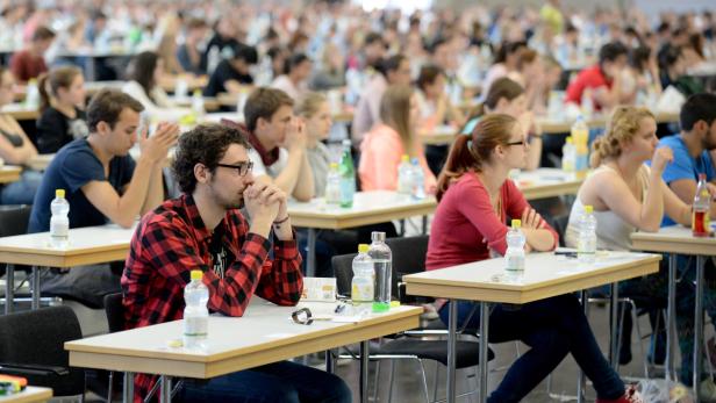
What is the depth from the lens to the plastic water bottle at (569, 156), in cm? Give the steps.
Edge pixels: (568, 135), (568, 172)
True size parallel to the image plane: about 21.7 cm
Size in pixels = 172 - 135 = 37 px
Focal length: about 2040 px
Depth = focal length * true size / size in pixels = 2040 * 21.7 / 37 = 1196.4 cm
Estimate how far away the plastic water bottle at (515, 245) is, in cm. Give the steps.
Edge pixels: (518, 219), (513, 272)
True size parallel to the image plane: about 19.1 cm
Size in pixels = sqrt((518 - 513)^2 + (272 - 219)^2) = 53 px
Depth = focal length * true size / size in pixels = 2040 * 19.1 / 53 = 735.2 cm
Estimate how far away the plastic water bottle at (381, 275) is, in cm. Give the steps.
Edge pixels: (378, 232), (384, 311)
True size parallel to the image plane: about 25.7 cm
Size in pixels = sqrt((384 - 378)^2 + (311 - 232)^2) = 79 px
Depth = focal length * true size / size in pixels = 2040 * 25.7 / 79 = 663.6 cm
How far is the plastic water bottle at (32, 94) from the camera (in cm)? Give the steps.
Edge pixels: (35, 78), (31, 108)
True size parallel to the image plane: about 24.2 cm
Size in pixels = sqrt((35 - 31)^2 + (108 - 78)^2) = 30 px
Depth = focal length * true size / size in pixels = 2040 * 24.2 / 30 = 1645.6 cm
